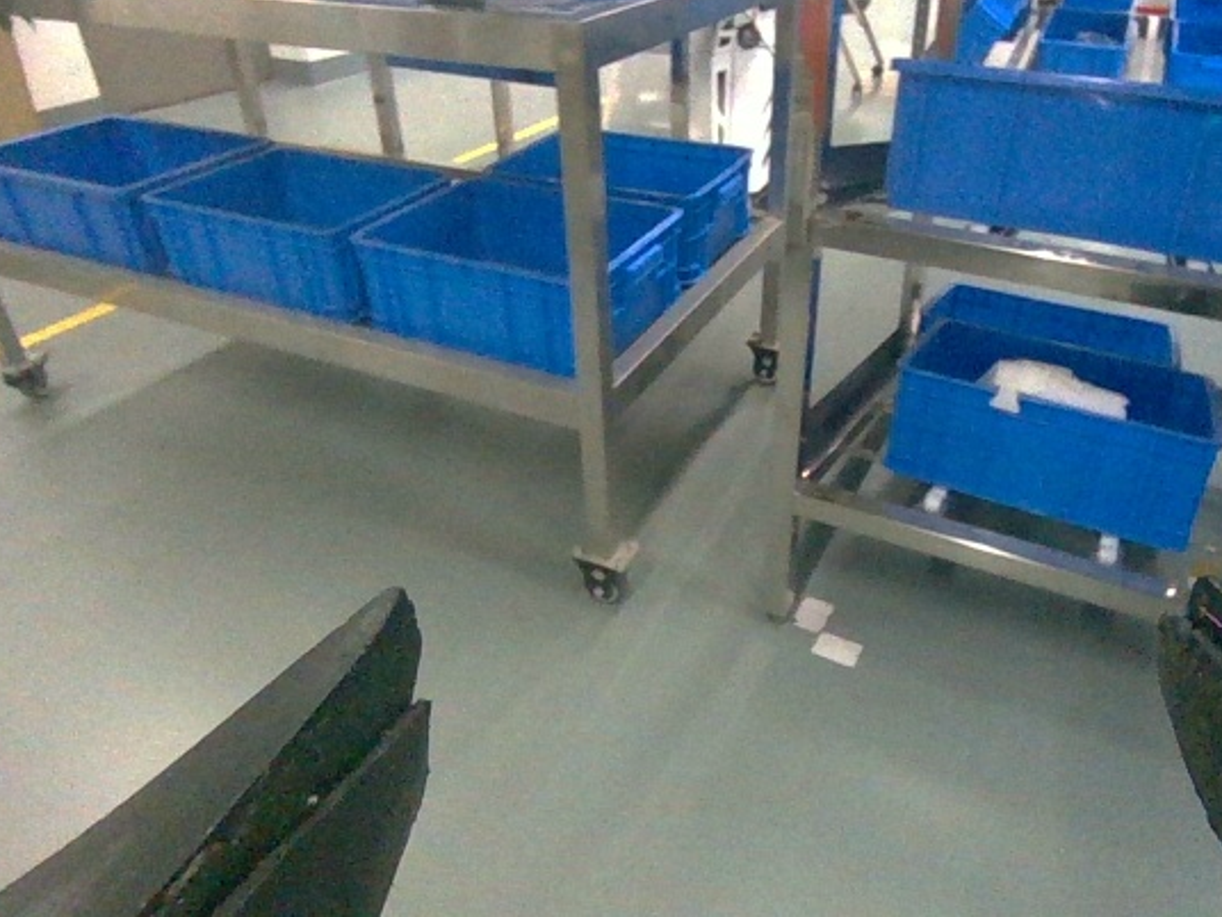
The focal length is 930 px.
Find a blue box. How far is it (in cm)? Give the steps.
Position in the image: (1127, 477)
Endpoints: (900, 384), (1210, 471)
Span in the image = sqrt((1210 - 900)**2 + (471 - 384)**2) = 322 px
Physical span ~ 40.2 cm
Distance = focal length * physical span / span in the image = 930 * 40.2 / 322 = 116.1 cm
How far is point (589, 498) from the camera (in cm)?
137.1
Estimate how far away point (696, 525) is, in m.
1.644
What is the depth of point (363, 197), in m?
1.739
